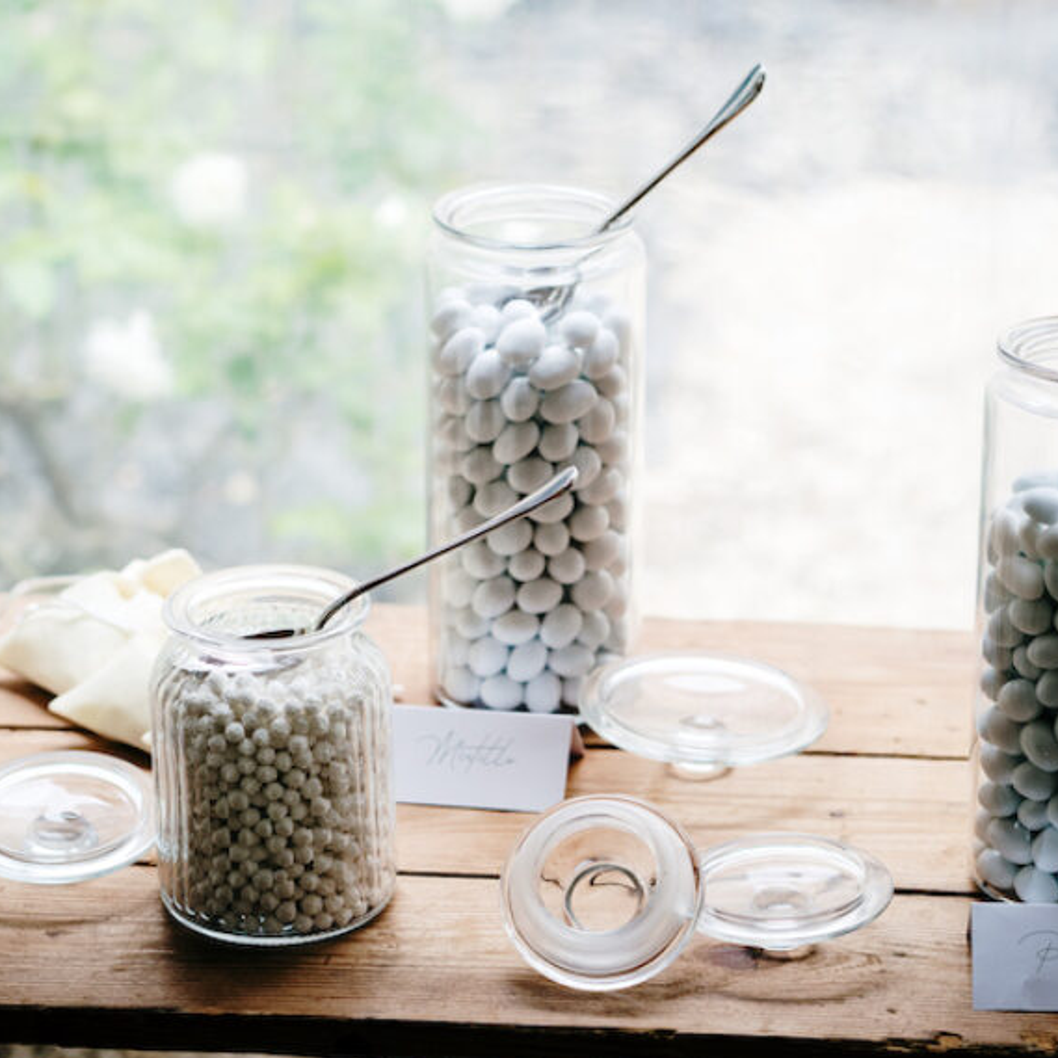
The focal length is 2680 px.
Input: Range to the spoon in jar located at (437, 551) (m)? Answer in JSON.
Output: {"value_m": 1.151}
